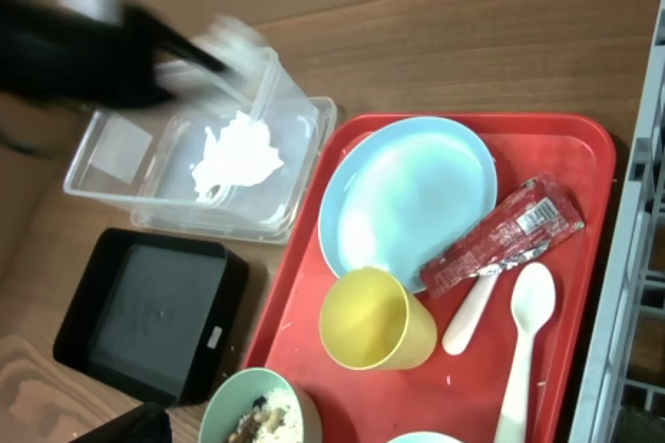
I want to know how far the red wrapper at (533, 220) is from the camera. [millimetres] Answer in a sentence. The camera sees the red wrapper at (533, 220) at a depth of 366 mm.
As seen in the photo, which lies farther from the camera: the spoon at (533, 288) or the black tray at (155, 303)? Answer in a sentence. Of the spoon at (533, 288) and the black tray at (155, 303), the more distant from the viewpoint is the black tray.
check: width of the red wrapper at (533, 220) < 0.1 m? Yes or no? yes
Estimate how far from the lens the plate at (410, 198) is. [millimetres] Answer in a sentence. The camera sees the plate at (410, 198) at a depth of 452 mm.
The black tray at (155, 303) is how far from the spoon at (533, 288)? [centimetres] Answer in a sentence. A straight line from the spoon at (533, 288) to the black tray at (155, 303) would be 46.6 cm long.
